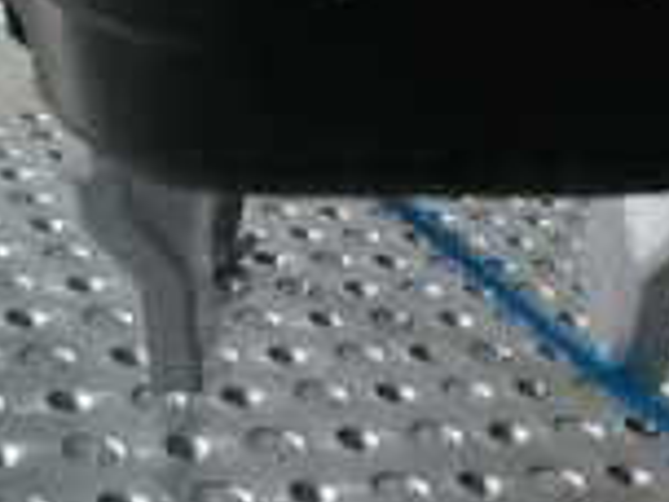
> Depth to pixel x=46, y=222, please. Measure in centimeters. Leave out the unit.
26.6
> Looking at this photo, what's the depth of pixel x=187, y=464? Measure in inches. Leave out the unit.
7.4
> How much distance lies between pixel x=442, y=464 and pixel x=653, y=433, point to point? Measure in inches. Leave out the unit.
1.9
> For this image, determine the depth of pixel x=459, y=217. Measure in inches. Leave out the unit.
12.7
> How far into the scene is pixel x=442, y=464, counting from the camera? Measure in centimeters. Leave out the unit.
20.4
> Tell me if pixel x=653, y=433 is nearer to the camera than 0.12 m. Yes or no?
no
